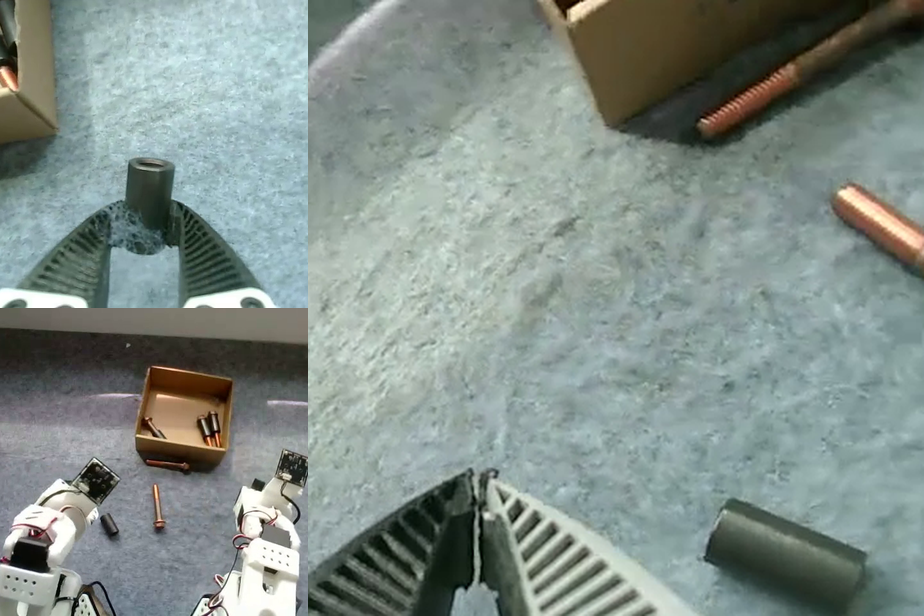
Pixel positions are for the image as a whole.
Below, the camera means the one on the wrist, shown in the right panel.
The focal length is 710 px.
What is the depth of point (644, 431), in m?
0.204
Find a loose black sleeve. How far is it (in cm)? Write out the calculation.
Location: (786, 557)
Edge pixels: (775, 588), (800, 527)
Span in the image = √((800 - 775)² + (588 - 527)²) = 66 px
True span ≈ 1.6 cm
Depth = focal length × true span / span in the image = 710 × 1.6 / 66 = 17.2 cm
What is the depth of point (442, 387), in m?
0.231
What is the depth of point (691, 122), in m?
0.224
